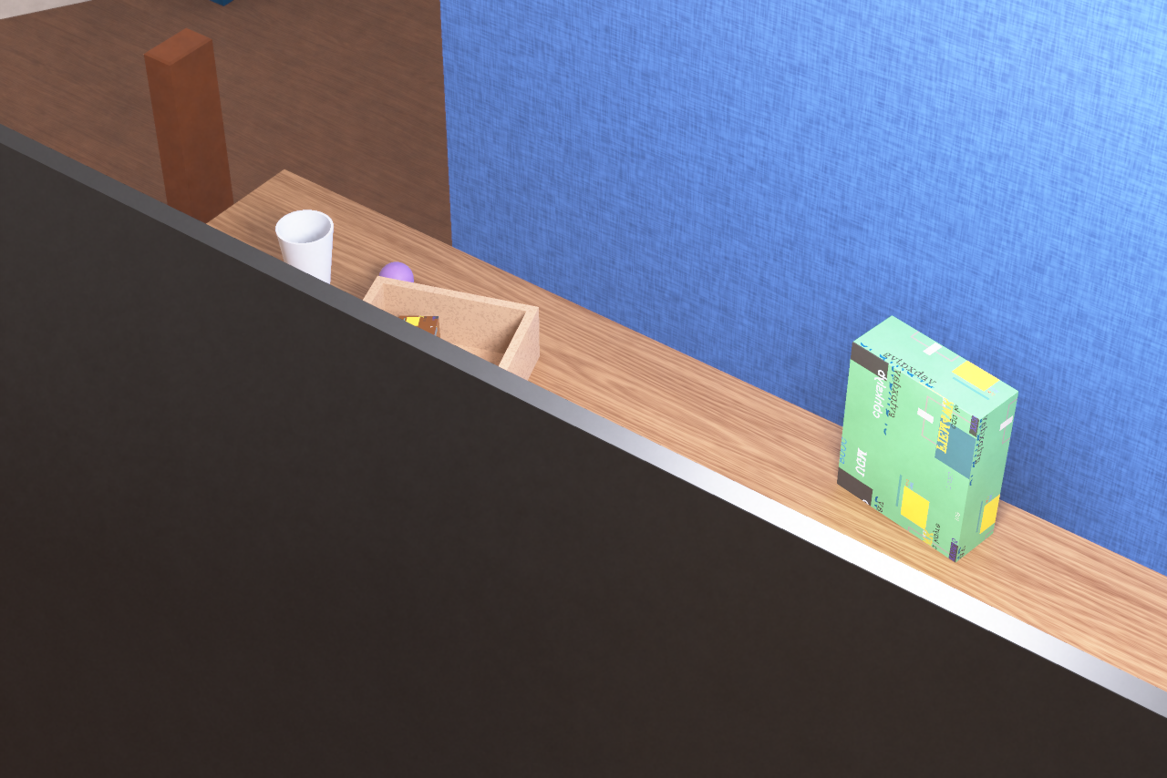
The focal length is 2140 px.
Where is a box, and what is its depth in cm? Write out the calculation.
Pixel: (925, 437)
Edge pixels: (847, 393), (1001, 485)
Size in pixels = √((1001 − 847)² + (485 − 393)²) = 179 px
Physical size ≈ 18.8 cm
Depth = focal length × physical size ÷ size in pixels = 2140 × 18.8 ÷ 179 = 224.8 cm
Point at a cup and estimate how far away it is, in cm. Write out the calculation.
Pixel: (307, 241)
Edge pixels: (280, 244), (331, 247)
Size in pixels = √((331 − 280)² + (247 − 244)²) = 51 px
Physical size ≈ 6.1 cm
Depth = focal length × physical size ÷ size in pixels = 2140 × 6.1 ÷ 51 = 256.0 cm
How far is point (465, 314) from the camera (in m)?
2.508
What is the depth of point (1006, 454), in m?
2.229
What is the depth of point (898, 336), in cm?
223.7
